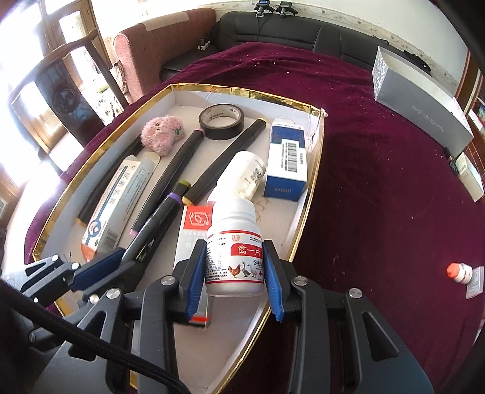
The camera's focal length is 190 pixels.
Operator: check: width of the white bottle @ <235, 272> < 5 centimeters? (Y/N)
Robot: Y
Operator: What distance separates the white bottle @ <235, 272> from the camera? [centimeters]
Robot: 9.3 centimeters
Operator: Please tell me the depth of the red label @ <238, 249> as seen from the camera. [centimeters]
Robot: 10.0 centimeters
